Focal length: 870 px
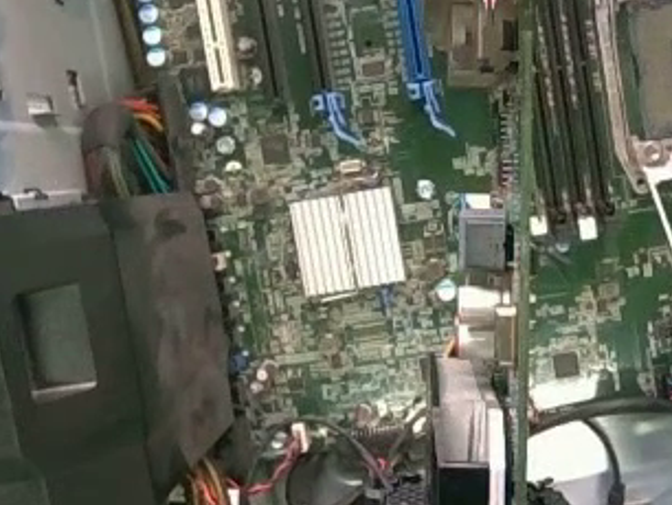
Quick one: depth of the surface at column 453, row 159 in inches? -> Close to 14.5 in.
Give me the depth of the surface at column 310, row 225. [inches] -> The depth is 14.6 in.
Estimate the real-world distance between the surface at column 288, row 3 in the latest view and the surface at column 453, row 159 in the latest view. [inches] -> It comes to 3.8 in.
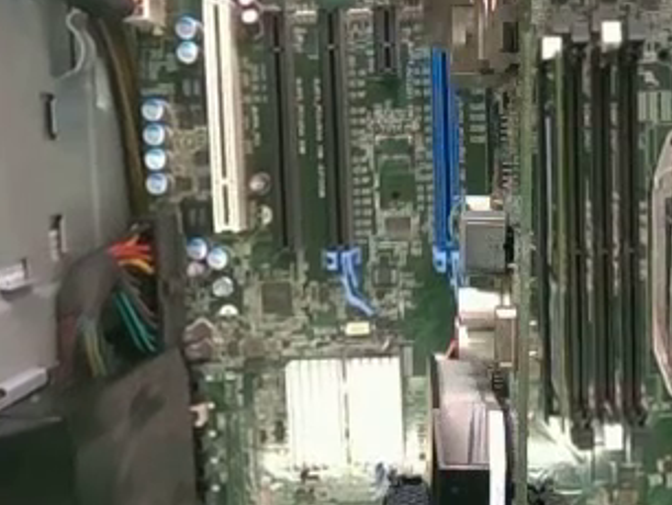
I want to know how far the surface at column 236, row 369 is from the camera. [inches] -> 13.5 in, roughly.
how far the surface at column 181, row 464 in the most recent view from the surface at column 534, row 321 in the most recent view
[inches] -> It's about 5.5 in.
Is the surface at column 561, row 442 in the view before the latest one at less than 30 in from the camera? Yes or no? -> yes
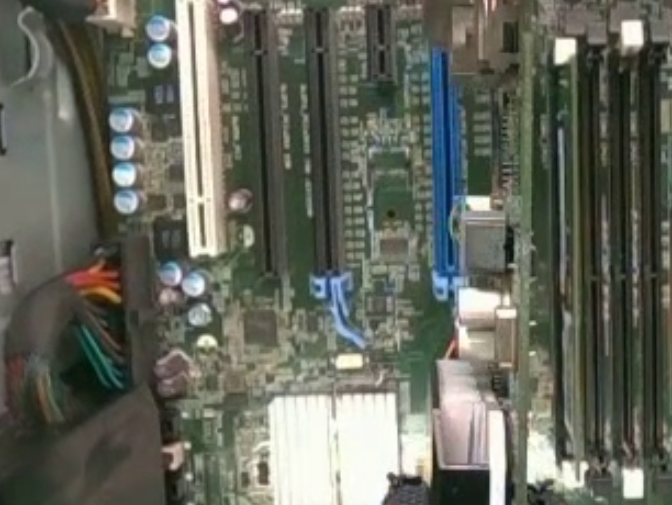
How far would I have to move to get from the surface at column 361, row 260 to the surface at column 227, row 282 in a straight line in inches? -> Around 1.9 in, point to point.
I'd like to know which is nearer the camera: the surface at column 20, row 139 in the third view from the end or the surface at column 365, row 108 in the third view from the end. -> The surface at column 20, row 139 in the third view from the end, by the look of it.
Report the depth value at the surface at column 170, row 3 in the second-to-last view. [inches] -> The surface at column 170, row 3 in the second-to-last view sits about 13.0 in away.
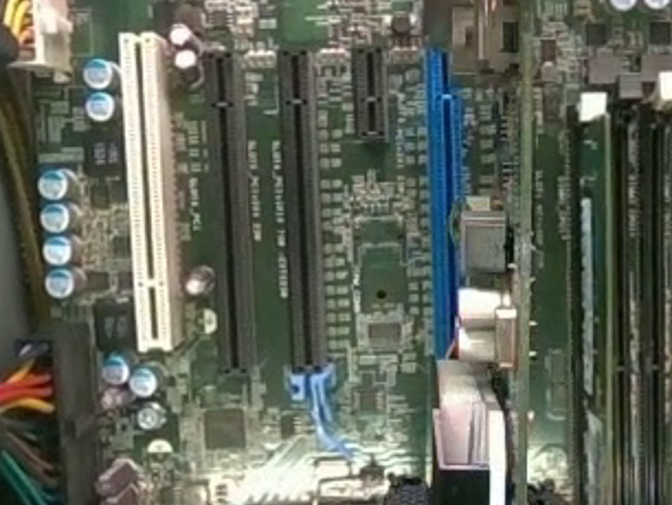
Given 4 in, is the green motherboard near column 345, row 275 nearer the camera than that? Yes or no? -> no
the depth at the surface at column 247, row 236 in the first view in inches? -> 15.1 in.
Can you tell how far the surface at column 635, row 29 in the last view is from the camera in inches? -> Its depth is about 9.3 in.
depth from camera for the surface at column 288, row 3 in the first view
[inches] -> 14.6 in from the camera.
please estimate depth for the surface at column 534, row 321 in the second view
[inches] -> Maybe 12.8 in.
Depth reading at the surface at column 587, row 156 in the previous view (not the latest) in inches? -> The depth is 11.1 in.
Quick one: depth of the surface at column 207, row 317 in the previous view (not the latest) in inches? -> 12.1 in from the camera.
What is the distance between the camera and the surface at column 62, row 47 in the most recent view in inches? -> I'd say 9.5 in.
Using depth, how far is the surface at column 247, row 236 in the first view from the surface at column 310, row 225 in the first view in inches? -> It comes to 1.2 in.
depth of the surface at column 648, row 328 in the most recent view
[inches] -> It's roughly 9.5 in from the lens.
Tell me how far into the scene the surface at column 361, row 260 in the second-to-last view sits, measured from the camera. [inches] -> Around 11.8 in.
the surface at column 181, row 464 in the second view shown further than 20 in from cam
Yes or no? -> no
